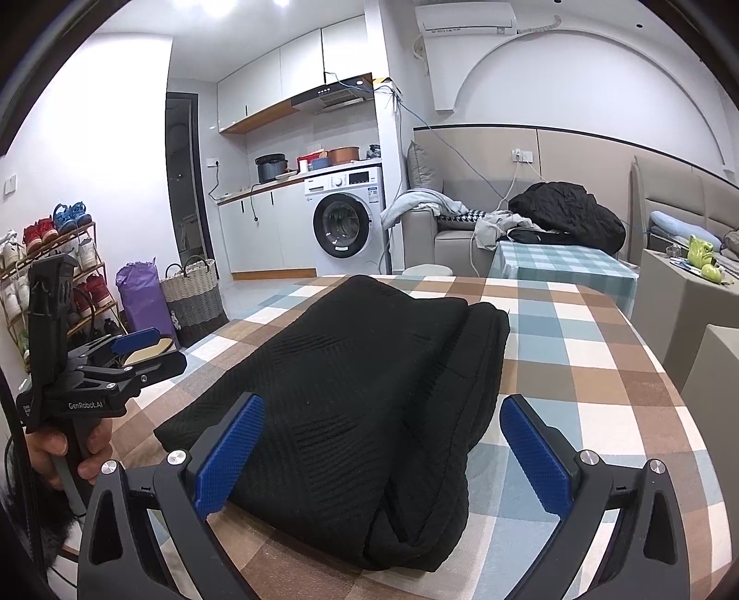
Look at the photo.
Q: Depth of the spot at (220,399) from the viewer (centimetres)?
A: 21.4 centimetres or so.
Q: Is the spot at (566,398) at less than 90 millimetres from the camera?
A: No
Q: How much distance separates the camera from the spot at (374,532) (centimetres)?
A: It's roughly 11.3 centimetres from the lens.
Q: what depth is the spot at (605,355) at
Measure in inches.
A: It's roughly 10.1 inches from the lens.
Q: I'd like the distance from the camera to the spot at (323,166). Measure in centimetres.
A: 206.9 centimetres, roughly.
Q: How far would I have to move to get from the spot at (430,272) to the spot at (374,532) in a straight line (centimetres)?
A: That's roughly 156.4 centimetres.
